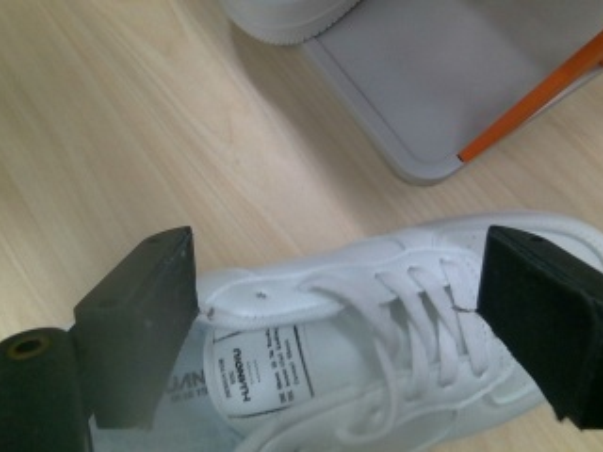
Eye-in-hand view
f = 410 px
### Depth estimate for the spot at column 142, row 355, please. A rough figure will do.
~7 centimetres

### Hey, which is nearer the camera, the spot at column 81, row 347 or the spot at column 364, row 80?
The spot at column 81, row 347

### How far off is the spot at column 244, row 345 from whoever took this picture? A rough figure will do.
~17 centimetres

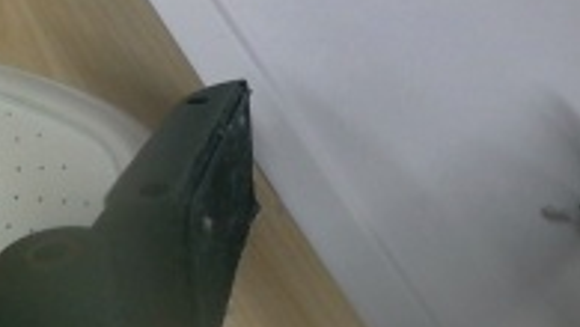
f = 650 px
### Depth estimate for the spot at column 307, row 52, please. A rough figure will do.
~9 centimetres

### Hey, which is nearer the camera, the spot at column 69, row 31 or the spot at column 530, row 313?
The spot at column 530, row 313

### How far off is the spot at column 25, row 72 from whoever took this picture? A rough figure will do.
~30 centimetres

